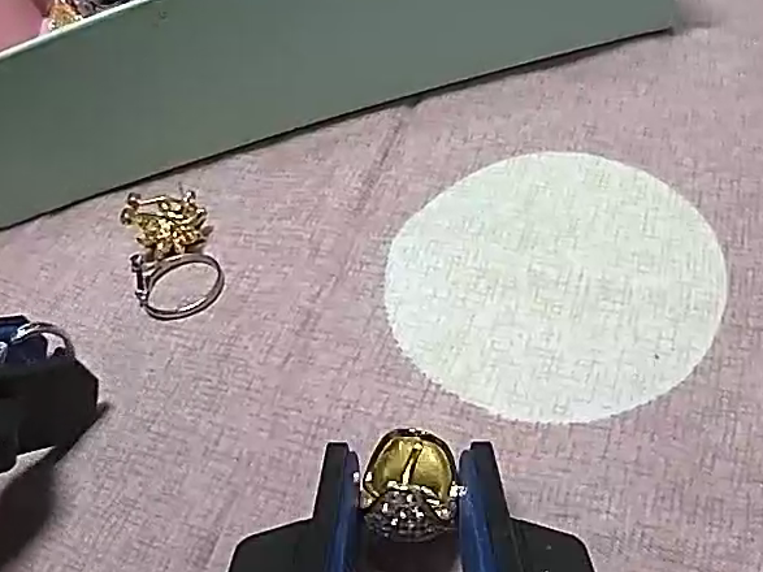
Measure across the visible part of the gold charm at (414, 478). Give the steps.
True size: about 1.8 cm
Endpoints: (396, 540), (428, 433)
Size in pixels = sqrt((428 - 396)^2 + (540 - 433)^2) = 112 px
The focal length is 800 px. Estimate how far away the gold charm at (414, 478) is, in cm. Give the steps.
Depth = focal length * true size / size in pixels = 800 * 1.8 / 112 = 12.9 cm
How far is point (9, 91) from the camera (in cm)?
17.3
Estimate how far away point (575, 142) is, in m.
0.185
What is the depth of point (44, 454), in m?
0.150
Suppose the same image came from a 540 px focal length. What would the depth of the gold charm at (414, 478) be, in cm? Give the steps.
Depth = focal length * true size / size in pixels = 540 * 1.8 / 112 = 8.7 cm
